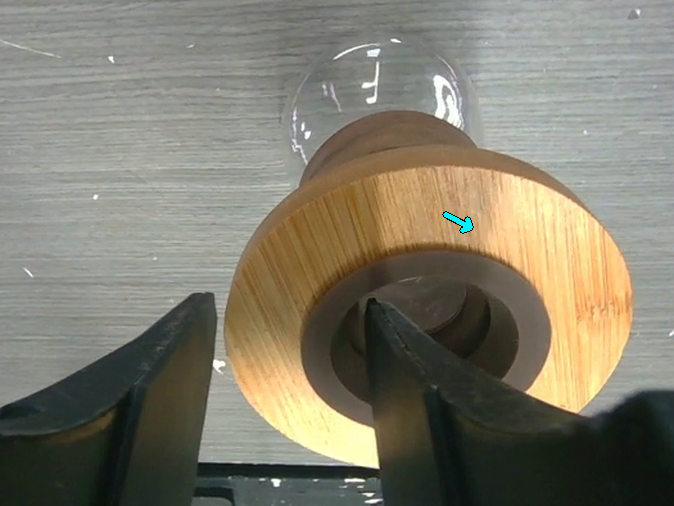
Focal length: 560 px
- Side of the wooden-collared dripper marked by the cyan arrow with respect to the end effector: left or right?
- right
